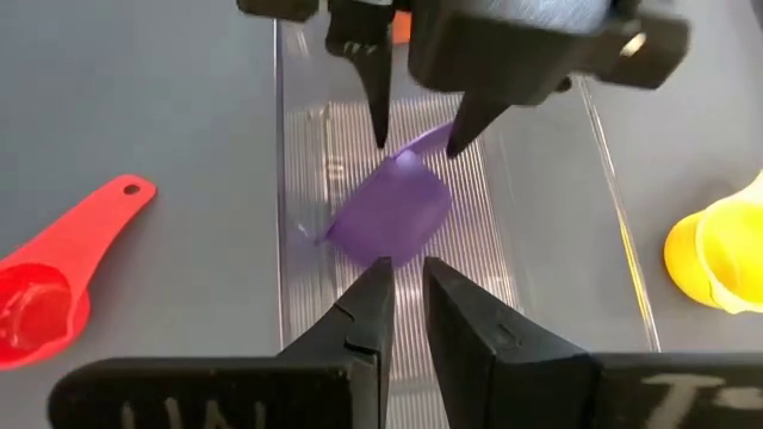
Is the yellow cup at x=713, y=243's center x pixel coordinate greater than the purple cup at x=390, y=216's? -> Yes
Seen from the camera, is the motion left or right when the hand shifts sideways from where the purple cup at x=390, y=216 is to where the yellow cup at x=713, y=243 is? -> Right
